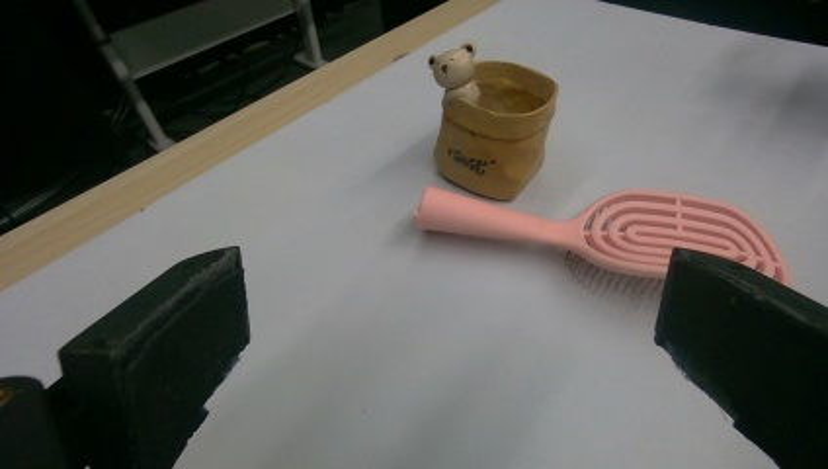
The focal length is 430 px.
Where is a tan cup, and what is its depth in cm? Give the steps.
Pixel: (491, 151)
Endpoints: (444, 117), (543, 140)
Size in pixels = √((543 - 444)² + (140 - 117)²) = 102 px
Actual size ≈ 7.0 cm
Depth = focal length × actual size / size in pixels = 430 × 7.0 / 102 = 29.5 cm
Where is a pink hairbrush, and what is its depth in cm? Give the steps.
Pixel: (625, 233)
Endpoints: (422, 228), (769, 238)
Size in pixels = √((769 - 422)² + (238 - 228)²) = 347 px
Actual size ≈ 21.3 cm
Depth = focal length × actual size / size in pixels = 430 × 21.3 / 347 = 26.4 cm
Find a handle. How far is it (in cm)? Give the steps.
Pixel: (455, 213)
Endpoints: (417, 207), (568, 228)
Size in pixels = √((568 - 417)² + (228 - 207)²) = 152 px
Actual size ≈ 9.8 cm
Depth = focal length × actual size / size in pixels = 430 × 9.8 / 152 = 27.7 cm
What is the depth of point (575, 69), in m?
0.46
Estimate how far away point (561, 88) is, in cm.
43.4
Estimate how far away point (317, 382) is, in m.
0.24
